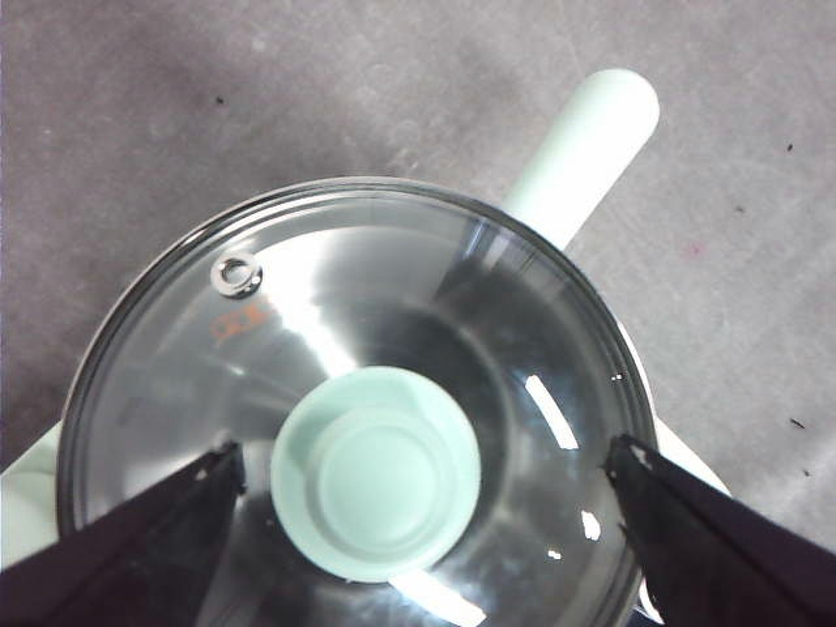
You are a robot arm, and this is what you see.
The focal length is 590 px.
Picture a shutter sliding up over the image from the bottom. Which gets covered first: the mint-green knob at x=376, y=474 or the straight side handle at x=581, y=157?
the mint-green knob
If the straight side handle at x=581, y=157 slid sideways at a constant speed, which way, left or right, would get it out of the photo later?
left
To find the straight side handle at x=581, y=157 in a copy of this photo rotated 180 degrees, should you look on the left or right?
left
